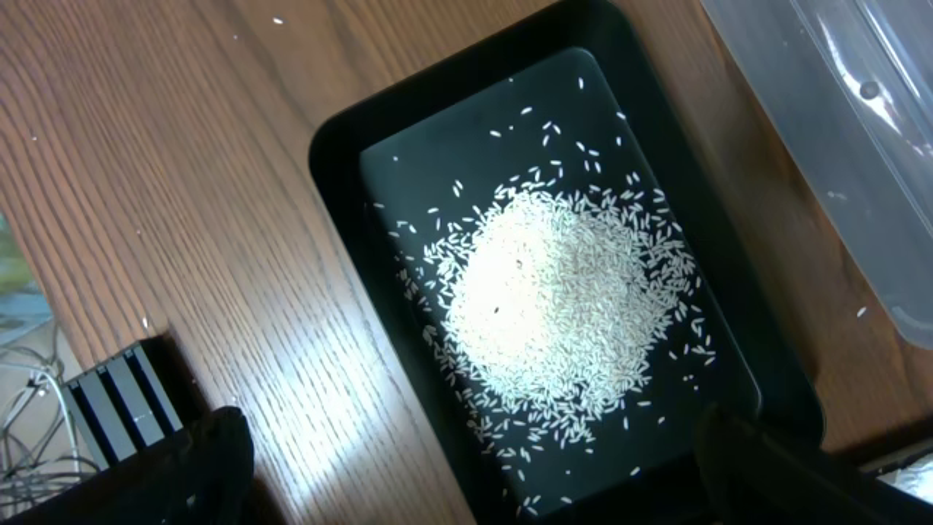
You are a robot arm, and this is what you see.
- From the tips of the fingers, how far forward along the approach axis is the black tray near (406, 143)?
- 21.9 cm
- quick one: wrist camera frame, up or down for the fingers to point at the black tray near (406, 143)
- up
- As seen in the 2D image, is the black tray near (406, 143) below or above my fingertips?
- above
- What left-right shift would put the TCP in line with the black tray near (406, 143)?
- left 3.9 cm
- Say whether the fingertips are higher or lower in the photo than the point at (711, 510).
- higher
